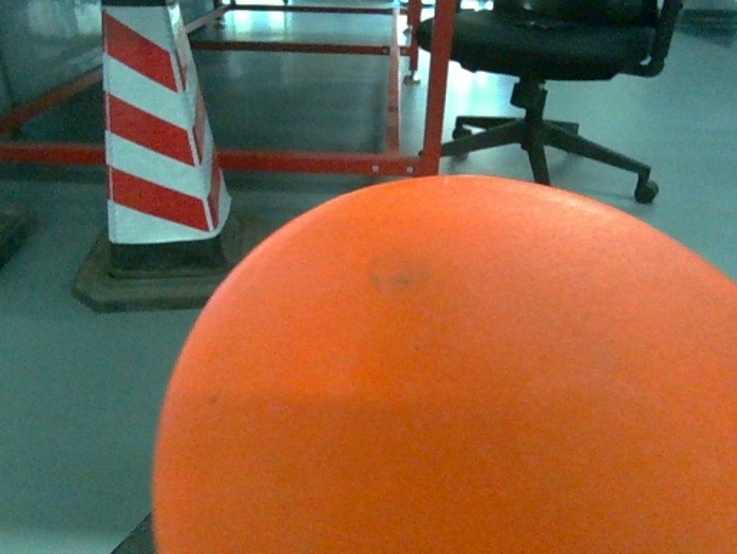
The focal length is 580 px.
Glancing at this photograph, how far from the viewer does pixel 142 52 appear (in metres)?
0.951

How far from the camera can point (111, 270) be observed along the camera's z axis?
1110mm

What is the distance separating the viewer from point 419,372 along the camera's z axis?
6.9 centimetres

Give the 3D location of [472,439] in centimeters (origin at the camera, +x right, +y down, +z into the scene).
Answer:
(1.1, 1.8, 6.4)

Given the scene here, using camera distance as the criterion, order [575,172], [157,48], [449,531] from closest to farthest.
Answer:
[449,531] → [157,48] → [575,172]

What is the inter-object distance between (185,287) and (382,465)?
1085mm

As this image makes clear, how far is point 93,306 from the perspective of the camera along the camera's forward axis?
1.065 metres

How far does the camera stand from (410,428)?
0.065 m

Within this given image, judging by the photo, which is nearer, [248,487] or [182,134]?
[248,487]

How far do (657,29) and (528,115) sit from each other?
0.373 meters

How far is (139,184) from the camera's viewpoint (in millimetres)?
1041

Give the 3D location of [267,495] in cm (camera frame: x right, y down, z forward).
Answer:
(-1.1, 2.4, 6.4)

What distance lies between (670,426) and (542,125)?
1.600 m

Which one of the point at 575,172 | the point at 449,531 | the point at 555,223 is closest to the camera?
the point at 449,531

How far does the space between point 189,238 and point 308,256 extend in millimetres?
1067

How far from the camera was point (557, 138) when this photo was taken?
5.097ft

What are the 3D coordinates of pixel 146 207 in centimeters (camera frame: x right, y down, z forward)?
(-41.0, -12.9, 106.0)

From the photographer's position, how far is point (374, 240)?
0.083 m

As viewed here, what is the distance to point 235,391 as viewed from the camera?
0.232 ft

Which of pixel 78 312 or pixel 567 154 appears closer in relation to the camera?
pixel 78 312

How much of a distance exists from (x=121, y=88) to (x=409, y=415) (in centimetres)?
105.6

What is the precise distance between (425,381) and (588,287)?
1.03 inches

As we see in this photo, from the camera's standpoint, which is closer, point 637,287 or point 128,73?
point 637,287
